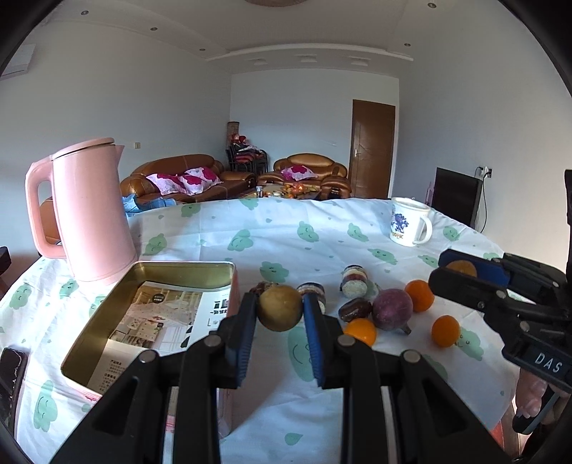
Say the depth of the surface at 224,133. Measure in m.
4.09 m
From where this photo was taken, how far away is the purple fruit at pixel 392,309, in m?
0.20 m
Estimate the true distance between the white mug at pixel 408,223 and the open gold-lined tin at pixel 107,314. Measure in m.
0.55 m
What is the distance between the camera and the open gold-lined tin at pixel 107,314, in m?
0.18 m
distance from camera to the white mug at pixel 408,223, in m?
0.42 m
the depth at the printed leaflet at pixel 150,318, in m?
0.22 m
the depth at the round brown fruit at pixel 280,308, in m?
0.11 m
